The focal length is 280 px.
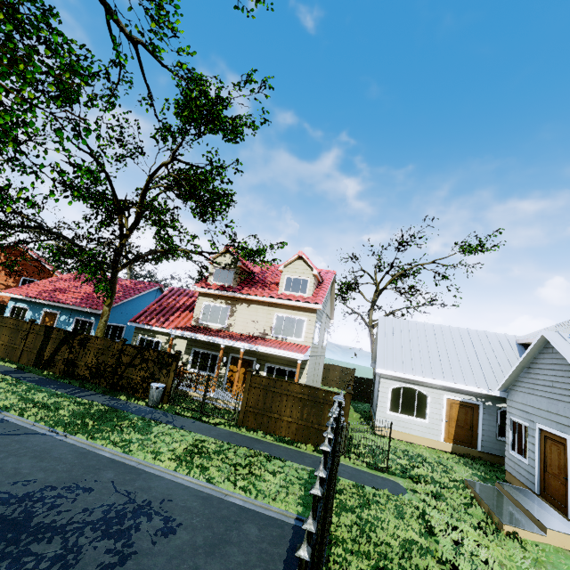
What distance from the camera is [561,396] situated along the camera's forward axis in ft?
29.7

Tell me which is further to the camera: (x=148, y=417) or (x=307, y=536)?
(x=148, y=417)

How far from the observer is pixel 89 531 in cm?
544

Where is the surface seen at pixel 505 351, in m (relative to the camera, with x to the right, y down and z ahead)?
(12.30, 3.70, 15.91)

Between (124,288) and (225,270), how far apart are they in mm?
11835

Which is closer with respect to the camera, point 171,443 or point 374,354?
point 171,443

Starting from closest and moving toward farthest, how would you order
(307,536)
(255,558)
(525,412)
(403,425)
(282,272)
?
(307,536) < (255,558) < (525,412) < (403,425) < (282,272)

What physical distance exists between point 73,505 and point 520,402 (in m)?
14.6

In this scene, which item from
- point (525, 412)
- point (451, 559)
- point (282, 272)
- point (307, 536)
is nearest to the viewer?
point (307, 536)

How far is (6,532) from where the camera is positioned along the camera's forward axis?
507 cm

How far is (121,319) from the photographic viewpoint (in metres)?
23.1

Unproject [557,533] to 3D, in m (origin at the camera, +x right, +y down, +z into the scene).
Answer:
(7.15, 6.54, 7.49)

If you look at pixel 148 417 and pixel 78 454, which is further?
pixel 148 417

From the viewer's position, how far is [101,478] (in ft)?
23.6

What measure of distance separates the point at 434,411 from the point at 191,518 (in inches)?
505

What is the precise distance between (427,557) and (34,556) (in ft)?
24.5

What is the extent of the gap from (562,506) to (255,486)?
30.0 ft

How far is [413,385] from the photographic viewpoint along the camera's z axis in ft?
49.5

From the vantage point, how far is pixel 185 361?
1812cm

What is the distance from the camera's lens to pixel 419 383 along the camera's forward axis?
15.0 metres

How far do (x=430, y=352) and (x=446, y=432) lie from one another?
401 centimetres

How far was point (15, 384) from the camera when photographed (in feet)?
42.3

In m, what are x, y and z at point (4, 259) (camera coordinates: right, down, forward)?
(-34.77, -3.15, 35.38)
